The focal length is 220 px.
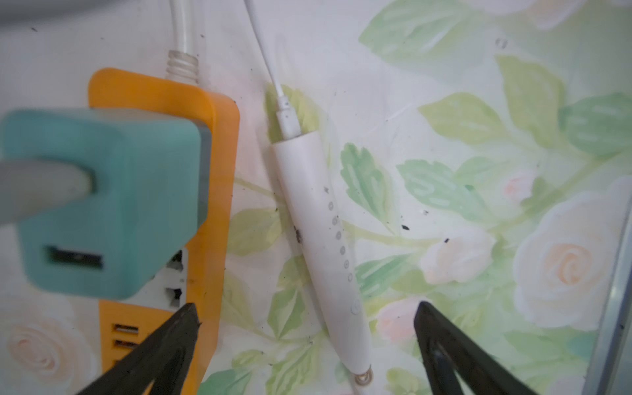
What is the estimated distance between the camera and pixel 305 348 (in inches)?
5.97

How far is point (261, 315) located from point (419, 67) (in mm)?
162

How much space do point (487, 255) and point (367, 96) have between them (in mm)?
115

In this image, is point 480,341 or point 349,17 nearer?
point 349,17

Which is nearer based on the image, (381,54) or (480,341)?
(381,54)

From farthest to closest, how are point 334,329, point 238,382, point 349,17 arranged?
point 238,382
point 334,329
point 349,17

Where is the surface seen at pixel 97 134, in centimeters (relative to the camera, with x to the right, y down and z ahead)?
(-4.4, -1.1, 4.6)

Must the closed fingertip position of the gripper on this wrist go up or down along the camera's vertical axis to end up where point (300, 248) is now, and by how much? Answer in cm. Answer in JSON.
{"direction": "up", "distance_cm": 1.8}

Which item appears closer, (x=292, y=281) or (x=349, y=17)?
(x=349, y=17)

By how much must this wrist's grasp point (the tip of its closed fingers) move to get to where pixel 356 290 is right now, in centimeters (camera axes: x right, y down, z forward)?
(2.7, 0.4, 3.4)

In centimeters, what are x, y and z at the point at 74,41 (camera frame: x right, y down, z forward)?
(-11.4, -6.8, 10.7)

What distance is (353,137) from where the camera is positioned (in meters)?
0.117

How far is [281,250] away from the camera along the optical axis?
0.133 meters

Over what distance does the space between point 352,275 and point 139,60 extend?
151 mm

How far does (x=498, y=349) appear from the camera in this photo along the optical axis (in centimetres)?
15.1

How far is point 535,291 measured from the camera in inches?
5.51

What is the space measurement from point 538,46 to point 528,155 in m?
0.050

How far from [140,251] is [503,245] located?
6.99 inches

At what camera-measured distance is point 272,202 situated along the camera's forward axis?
0.126 metres

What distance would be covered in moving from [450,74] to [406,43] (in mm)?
27

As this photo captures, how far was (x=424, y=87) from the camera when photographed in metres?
0.111

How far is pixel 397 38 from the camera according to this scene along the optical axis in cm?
10.6

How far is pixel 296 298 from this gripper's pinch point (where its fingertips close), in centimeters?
4.9

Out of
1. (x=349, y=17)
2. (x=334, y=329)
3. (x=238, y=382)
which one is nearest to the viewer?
(x=349, y=17)

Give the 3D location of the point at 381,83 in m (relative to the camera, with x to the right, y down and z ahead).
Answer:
(0.036, -0.050, 0.111)

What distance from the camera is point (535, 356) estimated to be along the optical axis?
0.153 metres

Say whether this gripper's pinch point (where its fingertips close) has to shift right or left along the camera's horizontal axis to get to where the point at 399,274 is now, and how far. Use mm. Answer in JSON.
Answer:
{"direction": "right", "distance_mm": 55}
